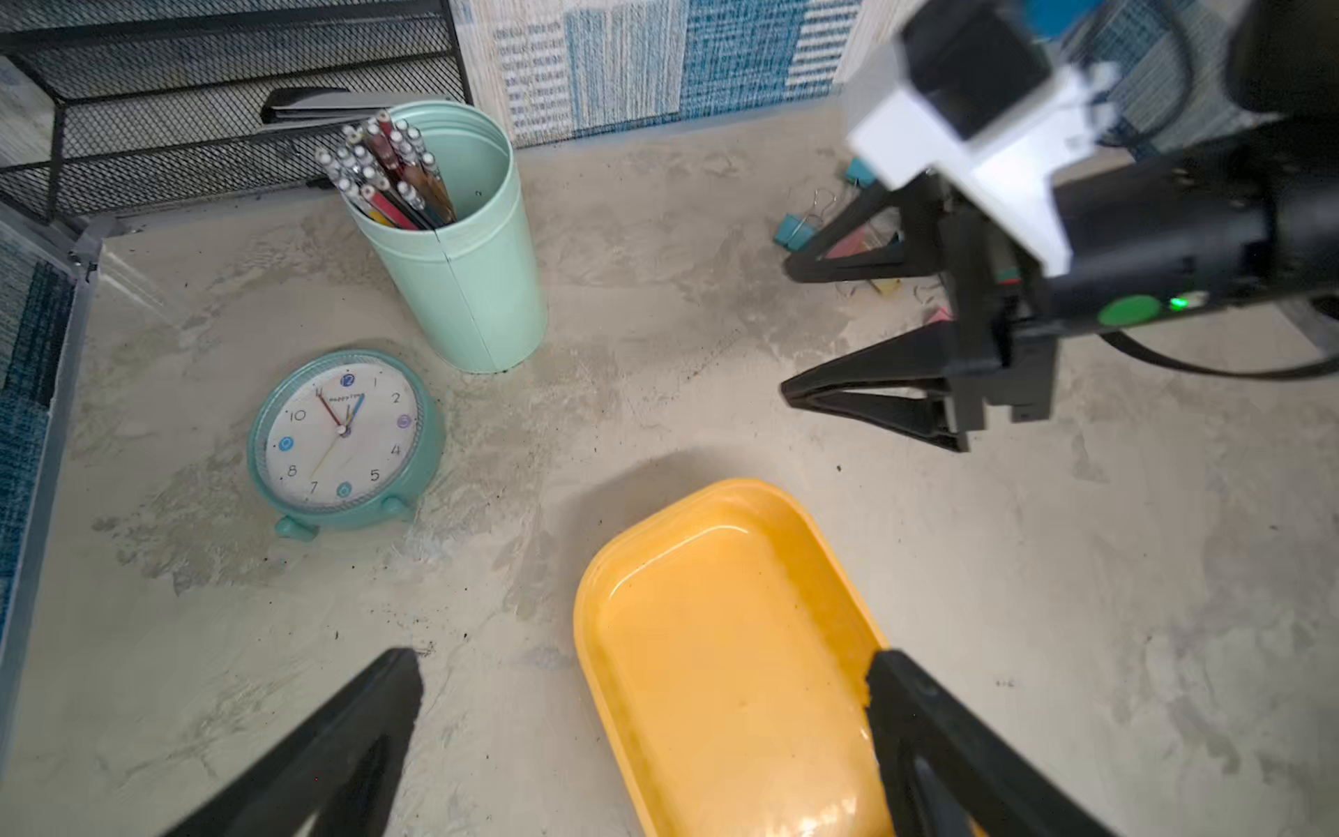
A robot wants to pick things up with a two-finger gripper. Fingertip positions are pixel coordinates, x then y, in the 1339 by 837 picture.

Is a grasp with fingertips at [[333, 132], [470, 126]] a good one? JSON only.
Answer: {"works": false, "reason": "misses"}

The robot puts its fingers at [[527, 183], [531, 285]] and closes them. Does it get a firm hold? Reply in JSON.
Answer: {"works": false, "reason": "slips"}

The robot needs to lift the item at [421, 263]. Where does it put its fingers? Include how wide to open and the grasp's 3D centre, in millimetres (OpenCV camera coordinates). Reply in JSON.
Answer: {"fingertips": [[319, 204], [466, 190]], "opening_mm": 79, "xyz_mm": [-143, -110, 265]}

